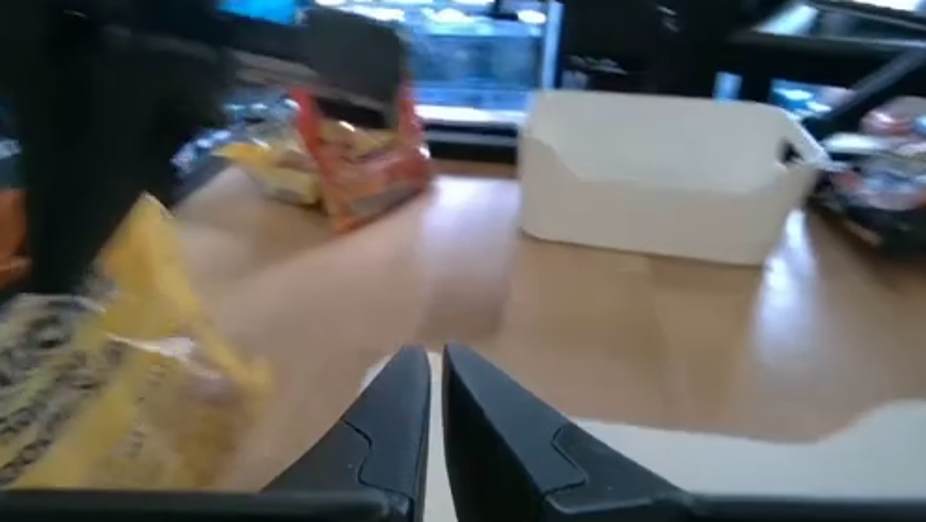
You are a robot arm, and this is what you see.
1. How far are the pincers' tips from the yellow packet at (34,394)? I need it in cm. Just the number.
14.7
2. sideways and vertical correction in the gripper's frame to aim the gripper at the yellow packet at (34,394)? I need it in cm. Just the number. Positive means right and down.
[-12.0, 5.1]
